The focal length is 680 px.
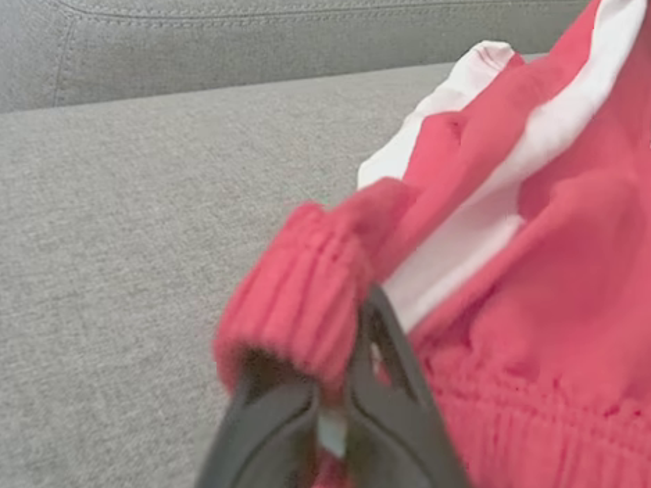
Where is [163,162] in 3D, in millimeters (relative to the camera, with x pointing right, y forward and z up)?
(-55, 231, 28)

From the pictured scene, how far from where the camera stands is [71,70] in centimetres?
41.4

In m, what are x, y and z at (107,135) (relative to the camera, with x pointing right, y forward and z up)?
(-0.077, 0.240, 0.039)

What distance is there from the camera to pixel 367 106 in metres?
0.28

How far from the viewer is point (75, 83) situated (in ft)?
1.36

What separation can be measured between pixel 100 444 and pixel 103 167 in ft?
0.35

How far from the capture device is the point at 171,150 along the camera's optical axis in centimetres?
23.7

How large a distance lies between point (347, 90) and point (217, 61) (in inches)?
6.85

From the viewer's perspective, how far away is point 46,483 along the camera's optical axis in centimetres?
14.1

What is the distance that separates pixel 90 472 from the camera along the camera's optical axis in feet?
0.47

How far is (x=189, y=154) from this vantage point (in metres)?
0.24

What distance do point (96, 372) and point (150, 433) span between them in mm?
22

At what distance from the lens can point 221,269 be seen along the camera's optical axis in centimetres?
19.6

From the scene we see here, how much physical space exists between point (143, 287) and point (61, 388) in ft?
0.12

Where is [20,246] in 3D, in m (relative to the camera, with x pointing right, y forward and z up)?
(-0.086, 0.191, -0.001)

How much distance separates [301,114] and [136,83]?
19.0 centimetres

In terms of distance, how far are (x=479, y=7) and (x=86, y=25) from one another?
293 millimetres

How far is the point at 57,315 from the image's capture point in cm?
17.5
